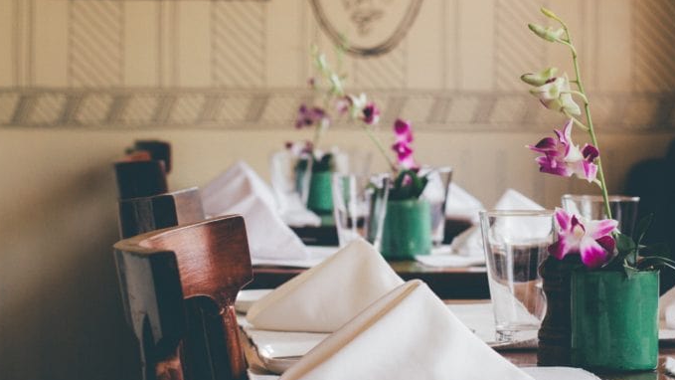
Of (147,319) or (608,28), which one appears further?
(608,28)

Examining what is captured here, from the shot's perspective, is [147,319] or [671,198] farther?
[671,198]

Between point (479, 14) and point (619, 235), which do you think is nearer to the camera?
point (619, 235)

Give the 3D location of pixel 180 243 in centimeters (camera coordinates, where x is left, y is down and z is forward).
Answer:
(14, 5, 111)

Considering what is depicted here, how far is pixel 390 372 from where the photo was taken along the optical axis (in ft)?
3.39

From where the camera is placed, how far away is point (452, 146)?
426 centimetres

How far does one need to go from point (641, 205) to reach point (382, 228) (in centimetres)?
187

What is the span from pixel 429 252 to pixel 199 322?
1496mm

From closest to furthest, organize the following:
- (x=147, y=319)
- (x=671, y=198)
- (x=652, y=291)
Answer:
(x=147, y=319), (x=652, y=291), (x=671, y=198)

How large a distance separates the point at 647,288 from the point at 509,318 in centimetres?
19

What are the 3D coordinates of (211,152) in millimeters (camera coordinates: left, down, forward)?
(437, -129, 4206)

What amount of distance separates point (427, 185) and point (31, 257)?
2.11m

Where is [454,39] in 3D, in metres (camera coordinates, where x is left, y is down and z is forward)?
(-0.42, -0.53, 4.25)

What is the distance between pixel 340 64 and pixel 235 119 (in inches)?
16.4

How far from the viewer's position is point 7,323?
4308 millimetres

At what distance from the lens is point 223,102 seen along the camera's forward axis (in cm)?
421

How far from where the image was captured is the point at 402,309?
109cm

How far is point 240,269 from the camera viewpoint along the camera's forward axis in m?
1.20

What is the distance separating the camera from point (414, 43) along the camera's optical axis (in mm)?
4252

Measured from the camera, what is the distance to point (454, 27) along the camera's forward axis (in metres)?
4.25

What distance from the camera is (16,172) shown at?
13.9 ft

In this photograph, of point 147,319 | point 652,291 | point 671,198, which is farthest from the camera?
point 671,198

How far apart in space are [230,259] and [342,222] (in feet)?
3.89
